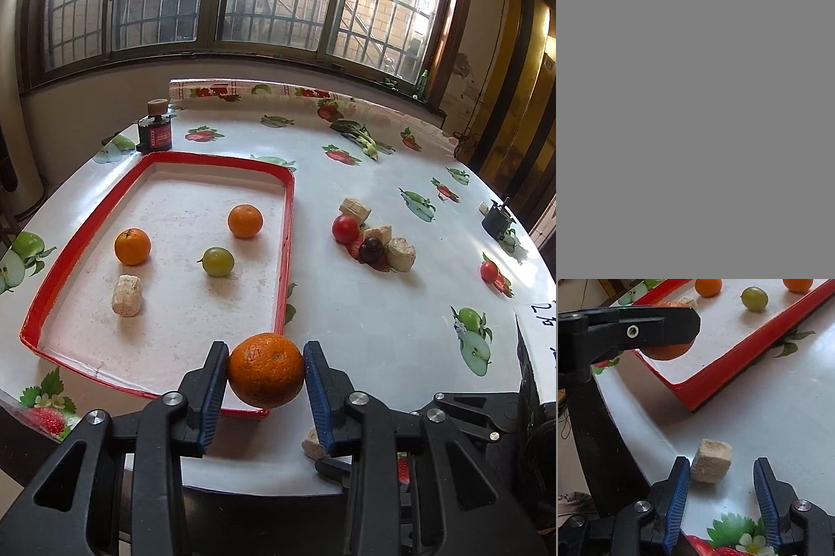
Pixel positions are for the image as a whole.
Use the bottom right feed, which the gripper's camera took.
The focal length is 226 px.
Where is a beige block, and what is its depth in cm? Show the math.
Position in the image: (712, 461)
Edges: (694, 456), (729, 468)
Apparent size = √((729 - 694)² + (468 - 456)²) = 37 px
Real size ≈ 1.9 cm
Distance from the camera = focal length · real size / apparent size = 226 · 1.9 / 37 = 11.6 cm
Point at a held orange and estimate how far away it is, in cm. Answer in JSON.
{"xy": [665, 353], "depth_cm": 11.3}
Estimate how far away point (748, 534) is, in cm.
10.6
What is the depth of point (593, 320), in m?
0.06
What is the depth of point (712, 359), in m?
0.20
